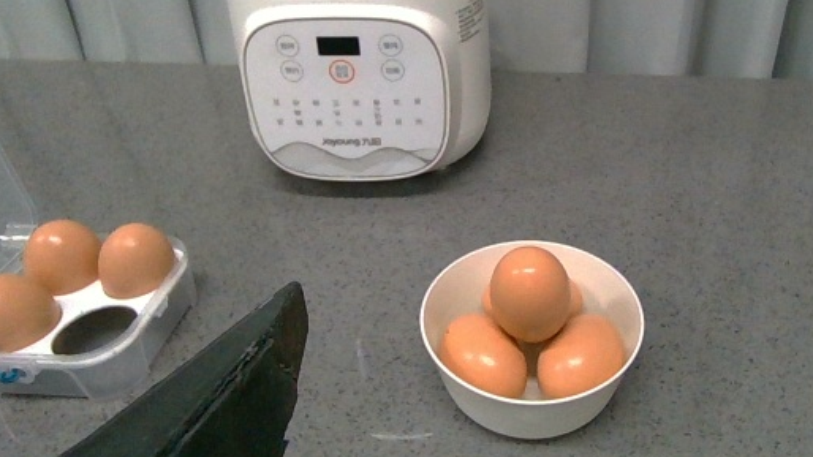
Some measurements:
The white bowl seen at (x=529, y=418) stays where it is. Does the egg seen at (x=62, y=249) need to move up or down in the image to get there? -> down
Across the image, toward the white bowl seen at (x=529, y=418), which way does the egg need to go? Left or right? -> right
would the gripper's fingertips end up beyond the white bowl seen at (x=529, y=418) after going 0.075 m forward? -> no
